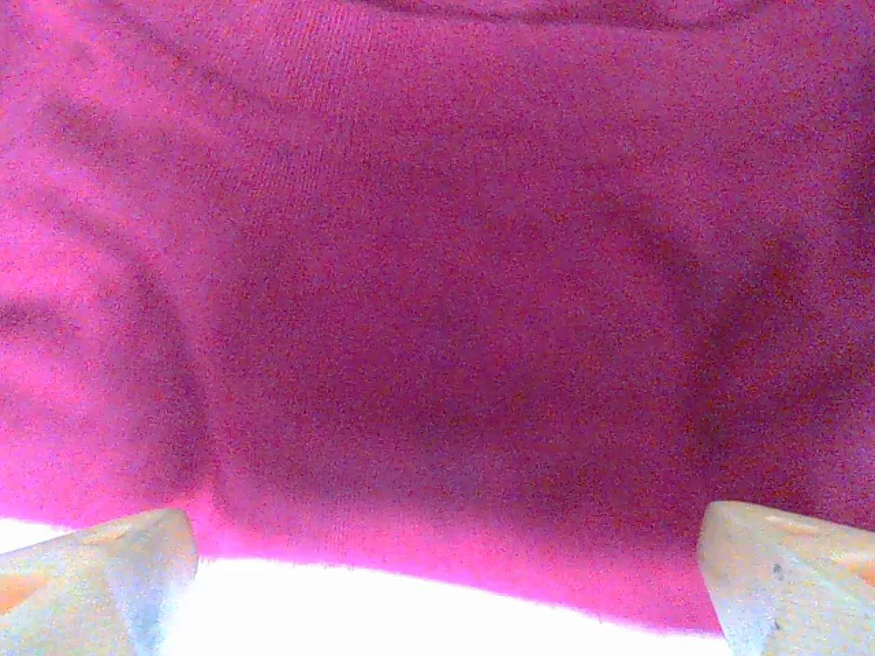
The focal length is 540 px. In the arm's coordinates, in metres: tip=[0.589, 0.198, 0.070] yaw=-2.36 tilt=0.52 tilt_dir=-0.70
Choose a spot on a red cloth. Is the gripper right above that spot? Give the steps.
Red cloth: pixel (451, 274)
Spot straight below the gripper: (454, 486)
Offset right in the image: about 0.001 m
Offset up in the image: about 0.052 m
Image right, in the arm's axes = (cos(yaw), sin(yaw)) = (cos(-2.36), sin(-2.36)) = (-0.710, -0.704)
Image up, in the arm's axes = (-sin(yaw), cos(yaw)) = (0.704, -0.710)
Move = offset right * image right + offset up * image up = 0.001 * (-0.710, -0.704) + 0.052 * (0.704, -0.710) = (0.036, -0.038) m
Goal = tip + move = (0.589, 0.198) + (0.036, -0.038) = (0.625, 0.160) m
Distance to move = sqrt(0.036^2 + (-0.038)^2) = 0.052 m
Lined up (within 0.02 m)? 0.052 >= 0.02, so no
